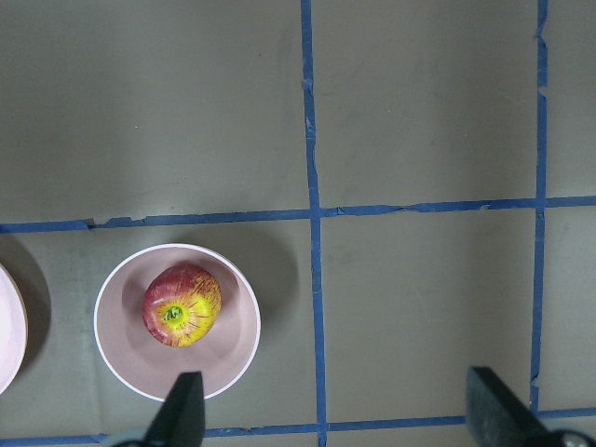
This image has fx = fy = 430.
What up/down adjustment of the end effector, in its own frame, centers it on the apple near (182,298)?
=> Down: 3.3 cm.
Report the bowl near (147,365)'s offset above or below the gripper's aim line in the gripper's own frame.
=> Down: 10.6 cm.
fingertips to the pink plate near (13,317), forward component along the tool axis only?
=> 28.5 cm.
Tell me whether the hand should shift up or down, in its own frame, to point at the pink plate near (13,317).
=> Down.
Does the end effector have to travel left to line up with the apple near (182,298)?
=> Yes.
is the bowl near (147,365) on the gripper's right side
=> No.
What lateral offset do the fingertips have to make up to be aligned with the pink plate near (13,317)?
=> Left: 31.3 cm.
